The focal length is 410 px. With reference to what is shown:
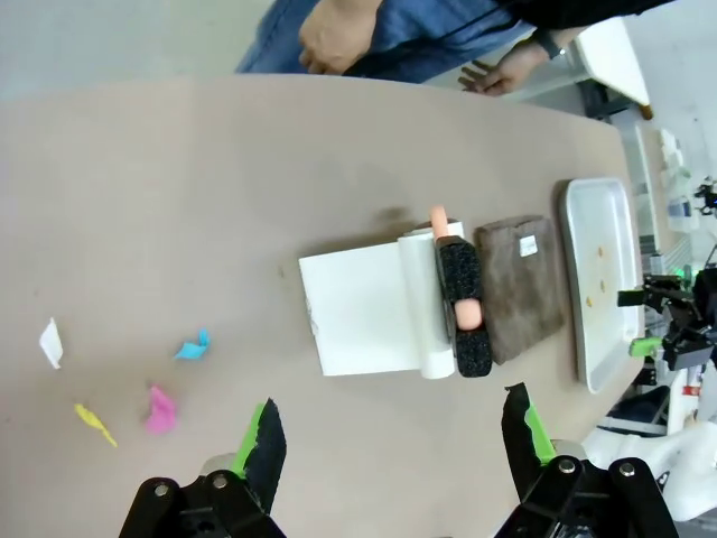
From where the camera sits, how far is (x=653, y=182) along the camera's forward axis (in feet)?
4.799

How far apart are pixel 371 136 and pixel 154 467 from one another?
1.135ft

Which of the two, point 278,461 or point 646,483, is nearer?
point 646,483

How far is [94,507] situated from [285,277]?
0.243m

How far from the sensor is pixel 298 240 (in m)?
0.330

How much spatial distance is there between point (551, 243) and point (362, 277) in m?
0.348

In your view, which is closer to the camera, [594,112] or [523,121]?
[523,121]

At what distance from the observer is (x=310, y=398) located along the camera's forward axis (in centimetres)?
33.2

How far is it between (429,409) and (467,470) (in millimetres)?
116

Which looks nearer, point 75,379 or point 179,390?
point 75,379

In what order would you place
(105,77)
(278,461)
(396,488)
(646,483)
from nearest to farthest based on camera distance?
(646,483) < (278,461) < (396,488) < (105,77)

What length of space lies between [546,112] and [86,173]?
630mm

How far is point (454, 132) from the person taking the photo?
1.458ft

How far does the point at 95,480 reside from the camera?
0.748 feet

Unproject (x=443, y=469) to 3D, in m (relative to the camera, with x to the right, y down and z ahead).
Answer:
(0.095, 0.219, 0.419)

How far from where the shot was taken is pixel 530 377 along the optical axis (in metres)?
0.516

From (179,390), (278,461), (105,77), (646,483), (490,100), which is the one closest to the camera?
(646,483)

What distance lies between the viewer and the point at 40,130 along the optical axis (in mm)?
214

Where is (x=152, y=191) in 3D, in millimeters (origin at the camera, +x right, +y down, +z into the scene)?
(-149, -61, 265)

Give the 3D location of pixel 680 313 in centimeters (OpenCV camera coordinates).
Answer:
(37.9, 4.5, 37.3)

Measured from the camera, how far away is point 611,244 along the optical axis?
2.273ft

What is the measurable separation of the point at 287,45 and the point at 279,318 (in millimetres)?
464

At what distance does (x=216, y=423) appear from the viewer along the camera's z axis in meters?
0.286
